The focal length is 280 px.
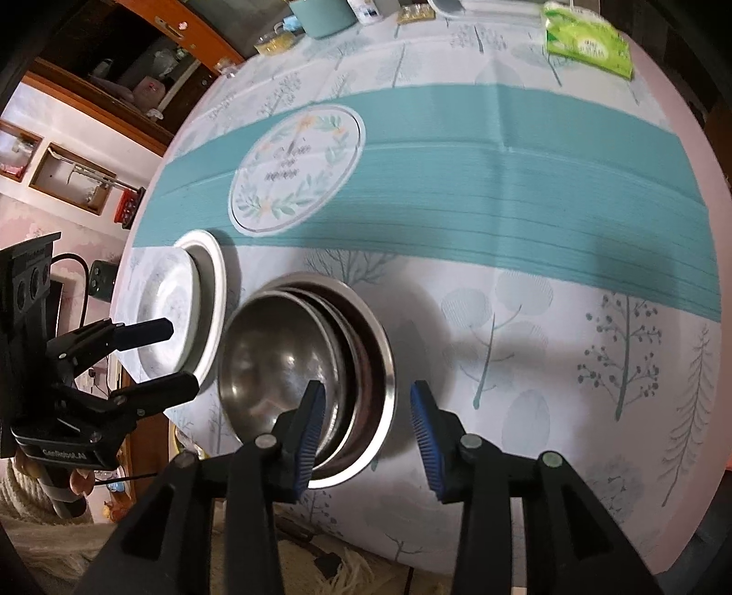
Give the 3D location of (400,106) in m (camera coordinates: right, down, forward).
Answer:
(0.037, -0.233, 0.248)

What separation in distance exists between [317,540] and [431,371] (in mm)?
185

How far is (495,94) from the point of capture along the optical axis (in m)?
0.207

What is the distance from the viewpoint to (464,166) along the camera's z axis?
0.687 ft

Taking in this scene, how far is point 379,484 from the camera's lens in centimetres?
19.2

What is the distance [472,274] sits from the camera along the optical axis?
194mm

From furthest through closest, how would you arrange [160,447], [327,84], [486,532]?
[160,447], [327,84], [486,532]

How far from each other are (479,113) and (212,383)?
15.99 inches

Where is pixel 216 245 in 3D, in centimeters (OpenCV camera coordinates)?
(-17.7, -8.1, 28.6)

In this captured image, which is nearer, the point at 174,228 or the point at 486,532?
the point at 486,532

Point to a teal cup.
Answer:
[320,16]

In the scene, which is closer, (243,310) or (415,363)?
(243,310)

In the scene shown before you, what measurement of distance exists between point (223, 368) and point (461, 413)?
0.171 metres

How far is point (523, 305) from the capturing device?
0.577 ft

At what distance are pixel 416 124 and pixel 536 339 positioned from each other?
0.761 ft

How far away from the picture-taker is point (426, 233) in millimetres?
213

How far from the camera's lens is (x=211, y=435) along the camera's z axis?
268mm

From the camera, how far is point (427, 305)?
20.4 cm
